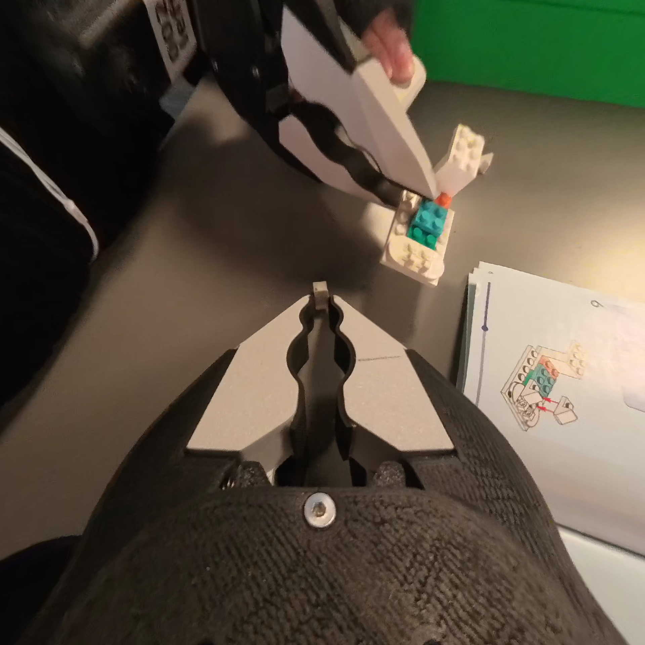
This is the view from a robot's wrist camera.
So how far away from us is the point at (639, 125) in this picture (cm)? Round it.
Answer: ~21cm
Now determine: the point at (478, 208) or the point at (614, 363), which is farther from the camera?
Answer: the point at (478, 208)
distance the point at (201, 268) and the point at (14, 474)
Answer in cm. Round it.
Answer: ~13cm
Let me know whether the point at (201, 268) is farther from the camera than 40cm. Yes or no?
Answer: no
How far does the point at (171, 250) lie from the point of view of this shot (cm)? Round it.
Answer: ~17cm
How far into the scene is the point at (14, 474), counting from the camera (cm)? Round it.
Answer: ~13cm
